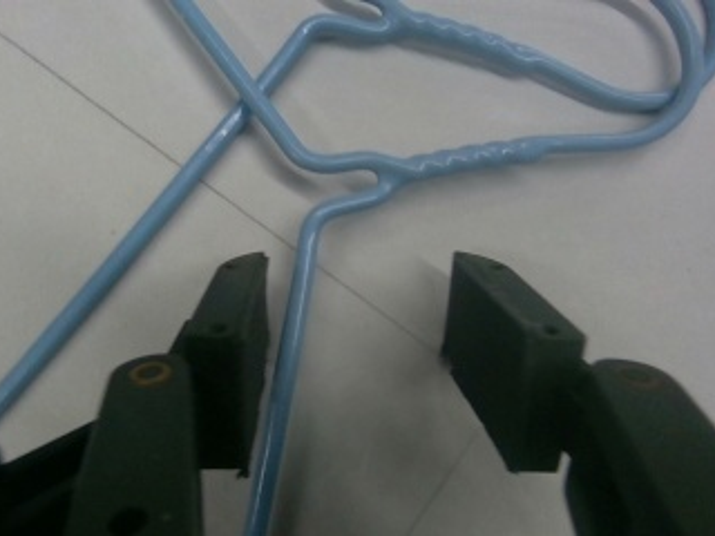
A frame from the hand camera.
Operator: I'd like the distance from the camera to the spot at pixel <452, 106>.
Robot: 12.1 centimetres
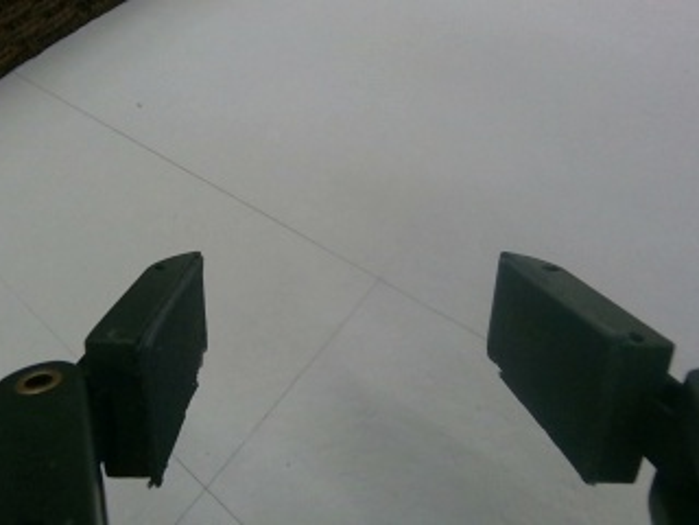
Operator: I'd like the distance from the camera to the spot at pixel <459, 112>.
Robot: 22.9 centimetres
